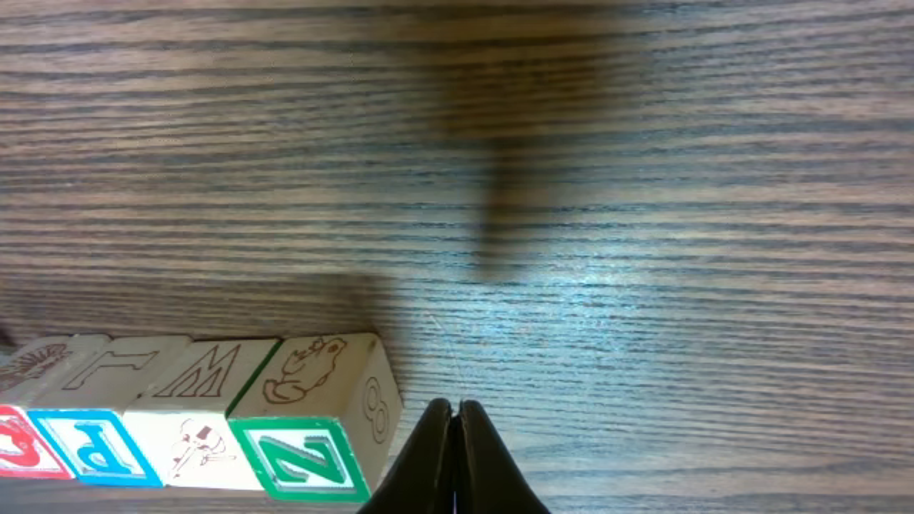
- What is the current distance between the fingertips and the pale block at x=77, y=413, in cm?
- The gap is 9.8 cm.
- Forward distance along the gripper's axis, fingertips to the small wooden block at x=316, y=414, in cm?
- 0.8 cm ahead.
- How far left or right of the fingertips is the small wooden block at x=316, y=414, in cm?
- It's 3.1 cm left.
